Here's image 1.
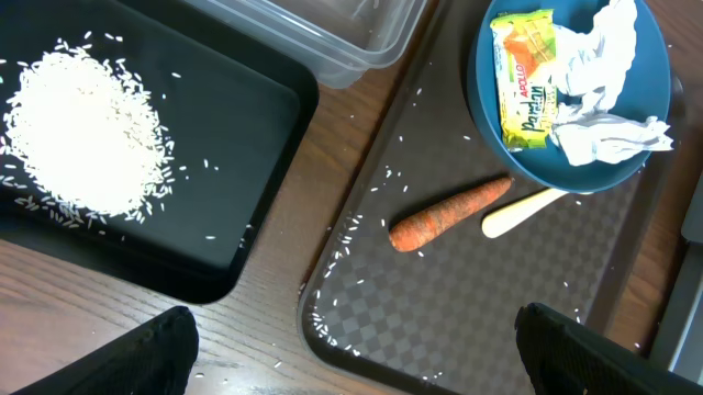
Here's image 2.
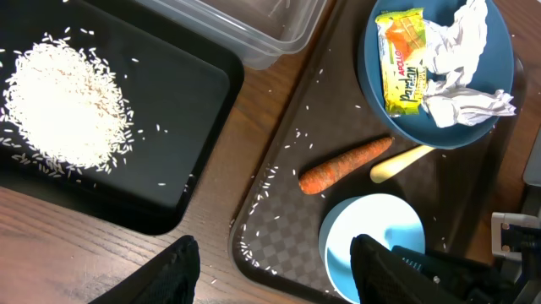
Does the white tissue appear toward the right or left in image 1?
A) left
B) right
B) right
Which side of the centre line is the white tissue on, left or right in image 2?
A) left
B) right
B) right
